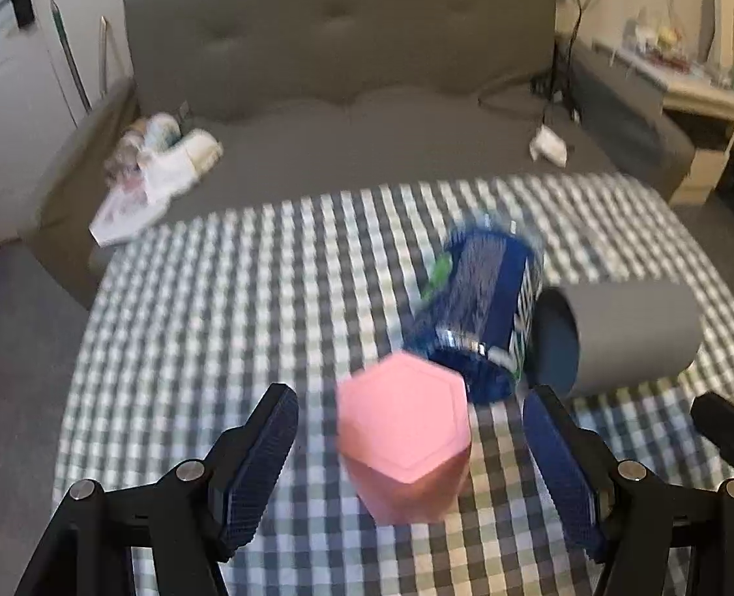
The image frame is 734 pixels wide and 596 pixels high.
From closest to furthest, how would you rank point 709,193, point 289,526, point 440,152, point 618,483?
point 618,483, point 289,526, point 440,152, point 709,193

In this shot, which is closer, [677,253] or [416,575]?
[416,575]

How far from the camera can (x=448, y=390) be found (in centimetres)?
14.4

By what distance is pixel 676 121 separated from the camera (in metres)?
0.894

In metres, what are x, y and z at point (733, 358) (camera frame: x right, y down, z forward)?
(0.294, 0.053, 0.221)

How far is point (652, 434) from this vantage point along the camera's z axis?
0.203 meters

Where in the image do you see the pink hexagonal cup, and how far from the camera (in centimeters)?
(403,441), 13.4 centimeters

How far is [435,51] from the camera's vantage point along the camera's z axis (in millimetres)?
877

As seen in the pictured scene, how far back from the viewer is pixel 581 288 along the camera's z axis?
200 mm

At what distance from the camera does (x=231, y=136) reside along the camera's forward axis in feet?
2.918

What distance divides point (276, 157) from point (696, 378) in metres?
0.817

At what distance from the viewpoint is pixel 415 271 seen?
30.6 centimetres

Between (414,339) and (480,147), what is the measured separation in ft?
2.273

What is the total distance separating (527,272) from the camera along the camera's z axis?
222mm

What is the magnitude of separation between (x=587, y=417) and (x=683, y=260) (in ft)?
0.678

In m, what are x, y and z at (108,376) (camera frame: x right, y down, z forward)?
(-0.207, 0.063, 0.267)

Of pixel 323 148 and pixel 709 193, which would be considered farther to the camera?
pixel 709 193

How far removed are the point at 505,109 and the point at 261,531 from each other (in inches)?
39.38
